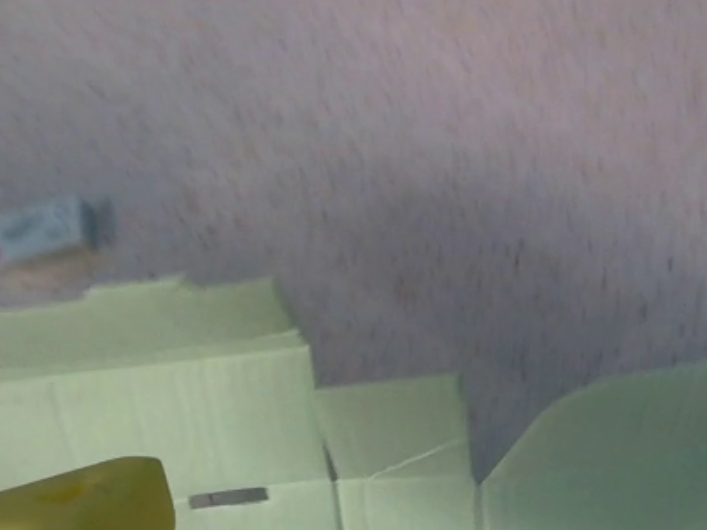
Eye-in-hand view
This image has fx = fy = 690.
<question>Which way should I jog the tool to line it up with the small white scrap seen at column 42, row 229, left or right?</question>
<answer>Left.</answer>
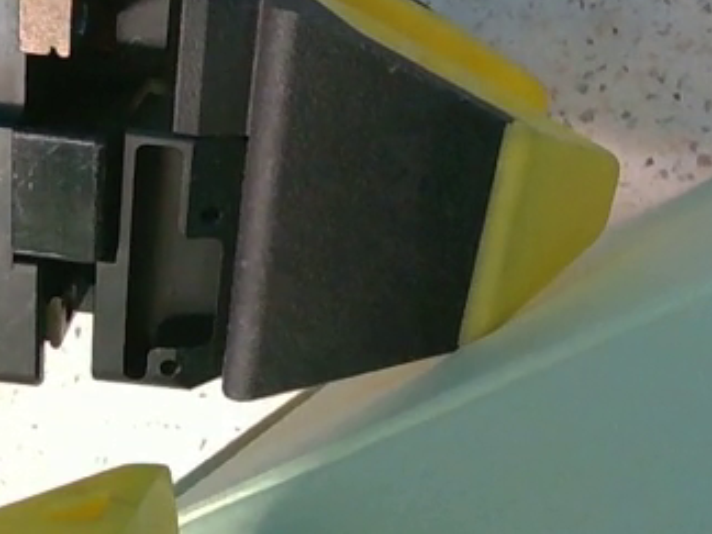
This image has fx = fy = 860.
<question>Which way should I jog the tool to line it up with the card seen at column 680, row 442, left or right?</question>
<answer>Right.</answer>
